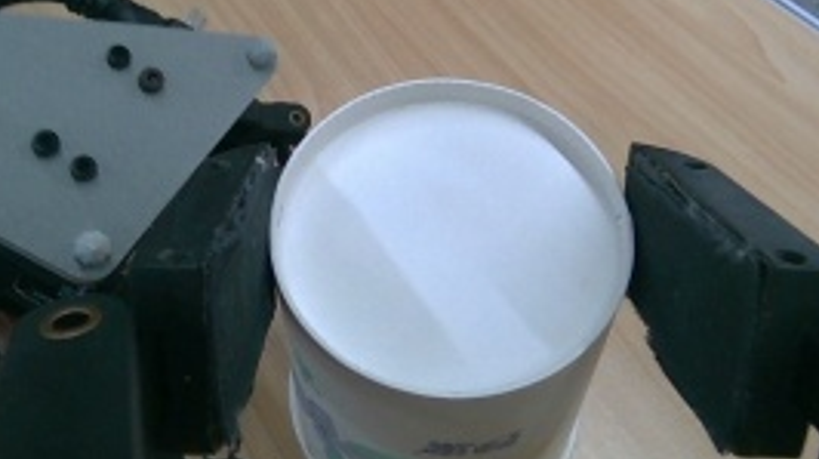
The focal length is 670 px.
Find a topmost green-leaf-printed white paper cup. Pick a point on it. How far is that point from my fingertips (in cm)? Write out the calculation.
Where the fingertips would meet: at (442, 192), depth ≈ 11.2 cm
Topmost green-leaf-printed white paper cup: at (447, 247), depth ≈ 8.7 cm
Ahead = object depth − fingertip depth = 8.7 − 11.2 = -2.5 cm
Right of the fingertips ≈ -0.1 cm
Down from the fingertips ≈ 0.6 cm
Distance = √(ahead² + right² + down²) = √((-2.5)² + (-0.1)² + 0.6²) = 2.6 cm
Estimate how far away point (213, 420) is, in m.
0.070
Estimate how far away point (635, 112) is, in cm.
36.0
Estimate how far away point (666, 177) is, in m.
0.087
